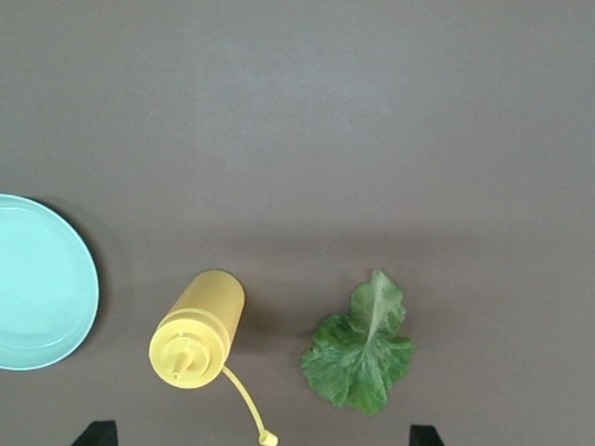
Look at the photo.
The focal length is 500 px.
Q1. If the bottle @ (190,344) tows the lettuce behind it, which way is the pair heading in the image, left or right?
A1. left

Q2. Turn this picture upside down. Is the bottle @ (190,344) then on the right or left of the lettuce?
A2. right

